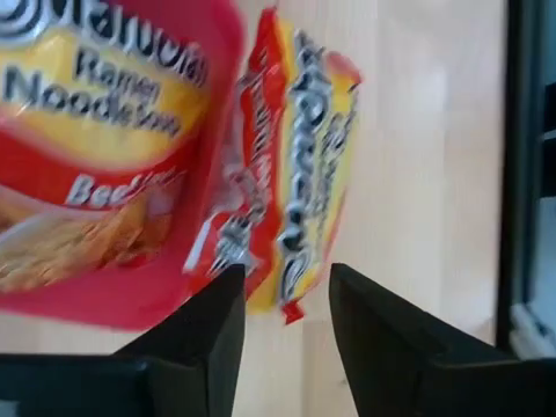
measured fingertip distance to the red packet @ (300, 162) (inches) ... 1.5
